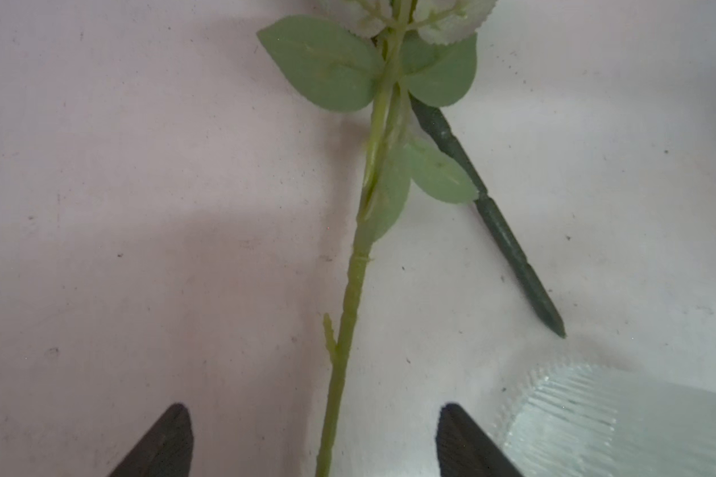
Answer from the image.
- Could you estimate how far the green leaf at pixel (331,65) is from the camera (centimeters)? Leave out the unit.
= 12
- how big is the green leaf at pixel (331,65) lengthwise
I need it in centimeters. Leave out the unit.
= 4
